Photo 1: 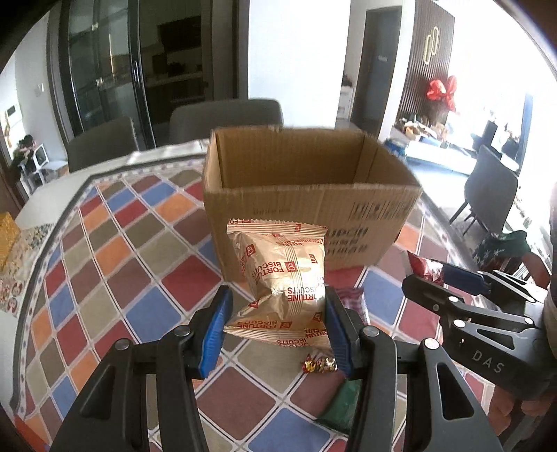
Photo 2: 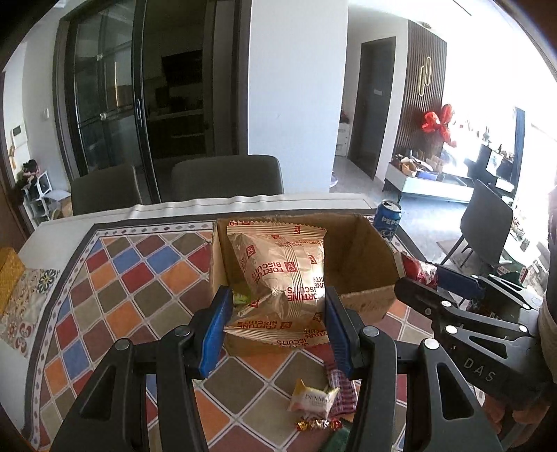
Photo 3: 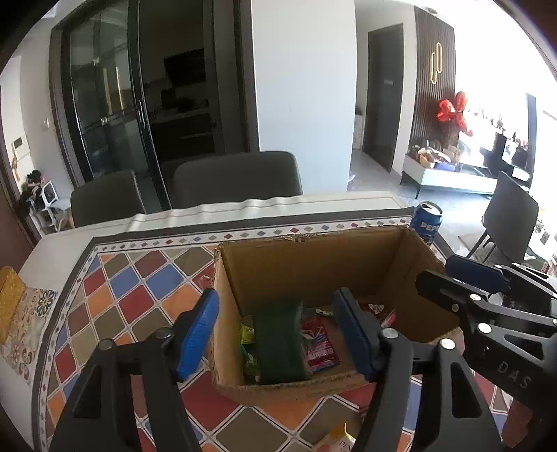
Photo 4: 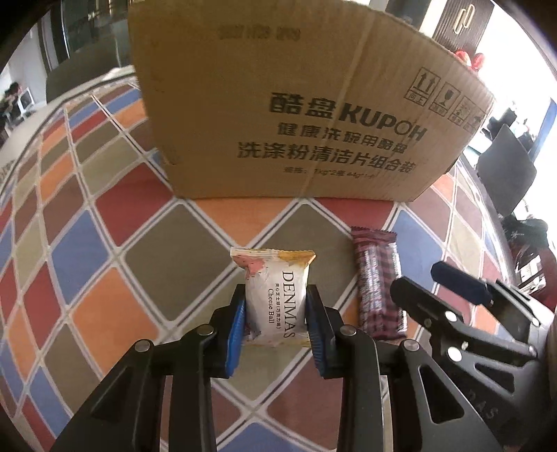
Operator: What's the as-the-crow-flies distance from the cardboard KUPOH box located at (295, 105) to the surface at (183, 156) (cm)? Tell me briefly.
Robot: 7.1 centimetres or so.
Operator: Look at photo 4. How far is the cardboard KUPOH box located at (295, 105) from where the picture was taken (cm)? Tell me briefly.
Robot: 9.0 centimetres from the camera.
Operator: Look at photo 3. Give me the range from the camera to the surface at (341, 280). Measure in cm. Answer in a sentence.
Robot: I'd say 27.3 centimetres.
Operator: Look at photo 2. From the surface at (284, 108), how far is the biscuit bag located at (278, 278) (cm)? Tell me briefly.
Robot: About 130.4 centimetres.
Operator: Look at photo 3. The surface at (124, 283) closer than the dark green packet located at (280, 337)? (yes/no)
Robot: No
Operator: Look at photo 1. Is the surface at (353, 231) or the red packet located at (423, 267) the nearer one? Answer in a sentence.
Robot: The red packet located at (423, 267) is the nearer one.
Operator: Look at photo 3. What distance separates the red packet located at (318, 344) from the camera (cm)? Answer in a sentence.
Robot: That's 25.3 centimetres.
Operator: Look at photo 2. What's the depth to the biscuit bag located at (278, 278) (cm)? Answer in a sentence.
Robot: It's 10.9 centimetres away.
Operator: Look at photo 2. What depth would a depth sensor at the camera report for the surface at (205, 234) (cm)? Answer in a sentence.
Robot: The surface at (205, 234) sits about 50.9 centimetres away.
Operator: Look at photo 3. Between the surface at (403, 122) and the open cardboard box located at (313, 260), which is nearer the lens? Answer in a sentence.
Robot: The open cardboard box located at (313, 260) sits closer.
